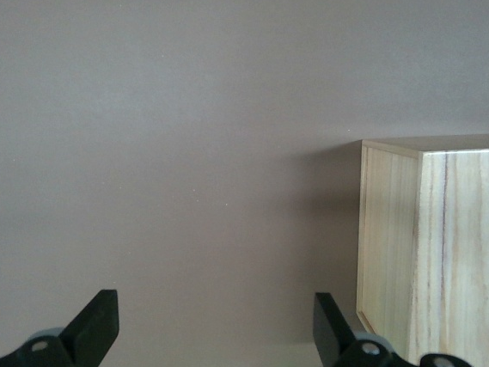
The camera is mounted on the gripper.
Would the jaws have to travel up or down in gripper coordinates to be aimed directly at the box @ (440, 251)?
down
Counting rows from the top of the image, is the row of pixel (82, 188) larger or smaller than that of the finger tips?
smaller
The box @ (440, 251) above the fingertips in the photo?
yes
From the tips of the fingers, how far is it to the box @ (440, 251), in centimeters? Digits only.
36.2
